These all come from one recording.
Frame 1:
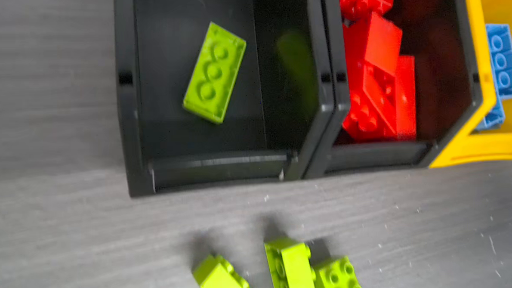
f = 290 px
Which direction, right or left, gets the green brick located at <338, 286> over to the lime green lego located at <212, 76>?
Left
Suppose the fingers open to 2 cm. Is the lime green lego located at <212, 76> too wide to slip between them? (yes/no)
Yes
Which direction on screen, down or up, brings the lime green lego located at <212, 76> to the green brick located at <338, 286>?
Down
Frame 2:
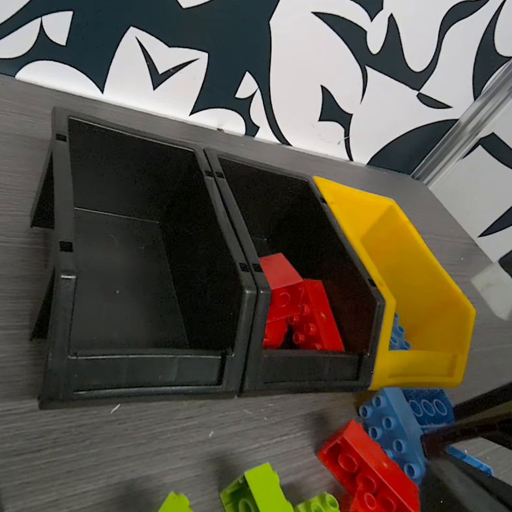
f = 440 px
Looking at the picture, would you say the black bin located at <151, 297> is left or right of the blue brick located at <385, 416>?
Left
